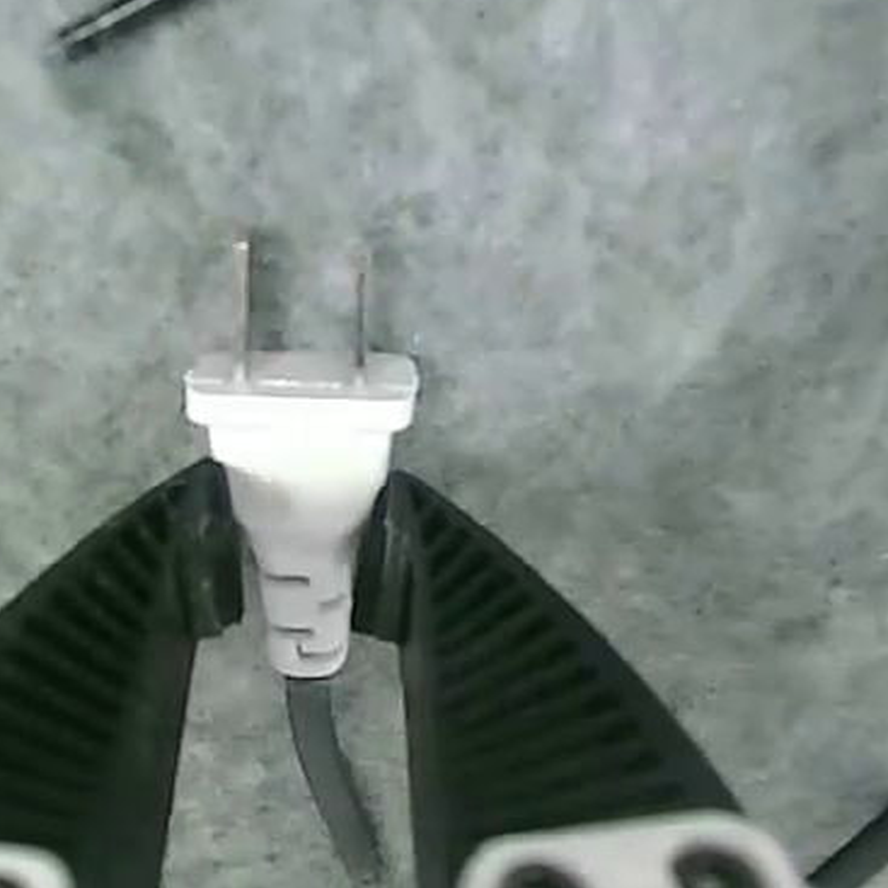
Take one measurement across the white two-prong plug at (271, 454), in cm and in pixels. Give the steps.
True span ~ 2.0 cm
Edge pixels: (208, 437), (383, 485)
Apparent span = sqrt((383 - 208)**2 + (485 - 437)**2) = 181 px
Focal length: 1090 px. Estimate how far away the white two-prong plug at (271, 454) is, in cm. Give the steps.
Distance from the camera = focal length * true span / apparent span = 1090 * 2.0 / 181 = 12.0 cm
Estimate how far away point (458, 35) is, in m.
0.113
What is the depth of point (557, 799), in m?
0.084
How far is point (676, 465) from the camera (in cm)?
13.8
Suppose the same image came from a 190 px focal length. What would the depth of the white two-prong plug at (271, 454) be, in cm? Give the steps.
Distance from the camera = focal length * true span / apparent span = 190 * 2.0 / 181 = 2.1 cm
